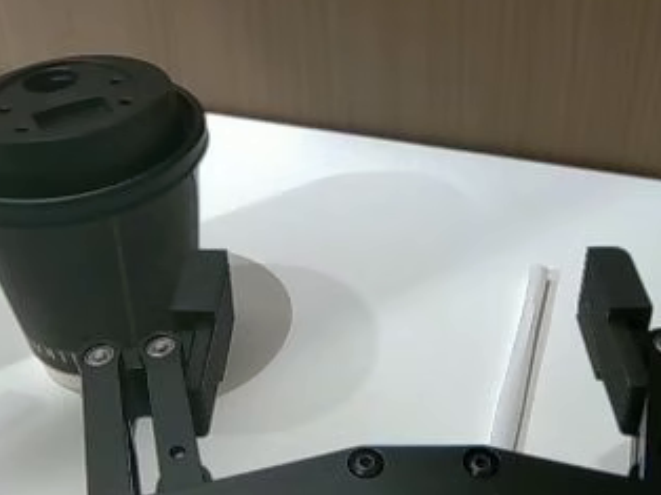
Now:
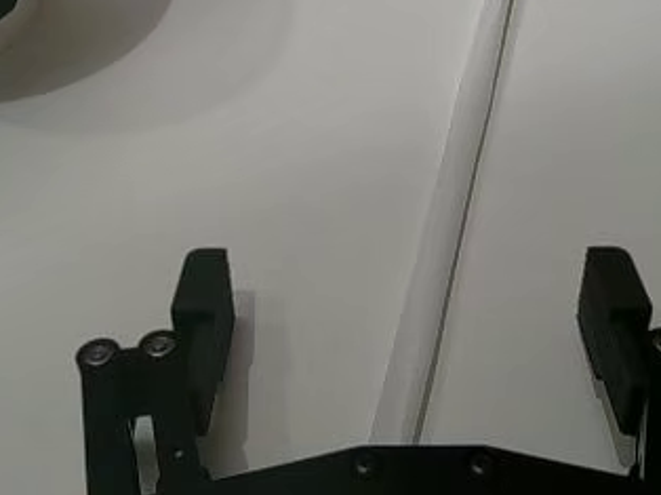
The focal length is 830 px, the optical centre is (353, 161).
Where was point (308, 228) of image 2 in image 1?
out of view
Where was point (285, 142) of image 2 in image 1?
[373, 441]
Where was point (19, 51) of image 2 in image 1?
hidden
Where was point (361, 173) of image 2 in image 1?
hidden
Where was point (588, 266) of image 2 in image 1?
on the gripper
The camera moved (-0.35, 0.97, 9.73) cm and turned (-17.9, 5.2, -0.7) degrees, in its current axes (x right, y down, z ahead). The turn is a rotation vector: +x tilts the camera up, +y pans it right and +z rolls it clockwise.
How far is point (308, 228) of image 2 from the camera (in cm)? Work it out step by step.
In image 1: out of view, so can't triangulate
Depth ≈ 20.0 cm
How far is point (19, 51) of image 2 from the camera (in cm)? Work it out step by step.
In image 1: hidden, so can't triangulate
Depth ≈ 23.4 cm
